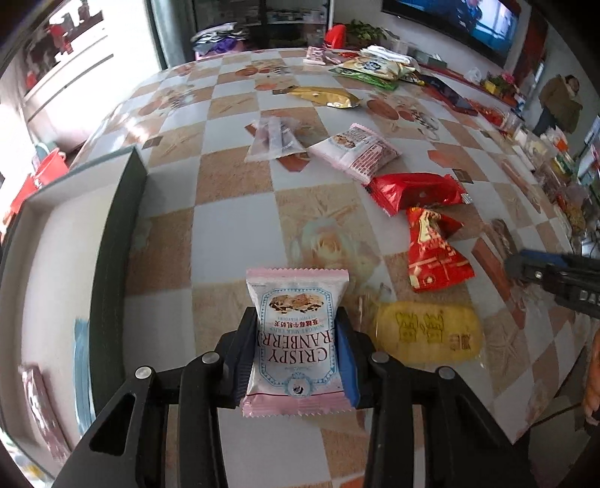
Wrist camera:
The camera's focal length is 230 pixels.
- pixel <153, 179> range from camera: 17.6 cm
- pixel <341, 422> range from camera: 10.0 cm
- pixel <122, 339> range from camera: 11.3 cm
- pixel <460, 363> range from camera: 11.1 cm
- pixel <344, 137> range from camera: 17.1 cm
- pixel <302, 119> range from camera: 21.4 cm
